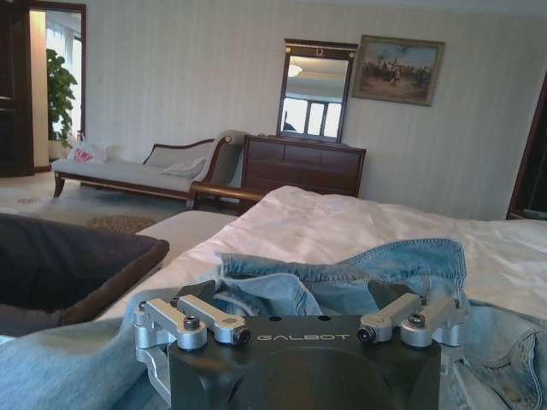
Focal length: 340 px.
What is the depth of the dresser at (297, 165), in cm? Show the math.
True size ~ 113.5 cm
Endpoints: (243, 162), (361, 170)
Size in the image = sqrt((361 - 243)**2 + (170 - 162)**2) = 118 px
Distance from the camera = focal length * true size / size in the image = 340 * 113.5 / 118 = 327.0 cm
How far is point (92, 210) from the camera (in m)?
3.164
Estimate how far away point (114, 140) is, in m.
4.010
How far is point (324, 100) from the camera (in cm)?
354.8
